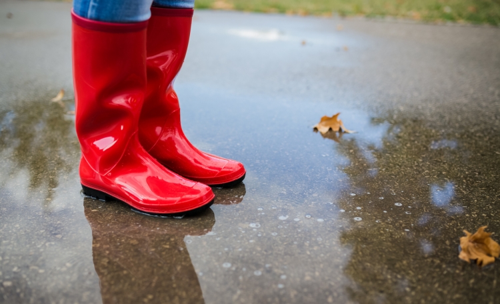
depth of pixel (241, 248)
[m] Digits only.
1.18
Less than 0.6 meters from the camera: is that where the red boot cuff located at (107, 25) is? Return a boolean.
False
What's the depth of the dry leaf located at (331, 125) in this frame? [m] Digits only.
1.79
Estimate how far the black boot sole located at (109, 198) lies from the red boot cuff located at (107, 25) in the physical scene. [m] Digits only.
0.35
If I'm looking through this camera, how far away is the black boot sole located at (109, 198)? [m] Digits only.
1.32
Report the depth value at pixel (304, 185). [m] Digits only.
1.42
Camera-to-boot heel located at (97, 194) range? [m] Digits only.
1.32
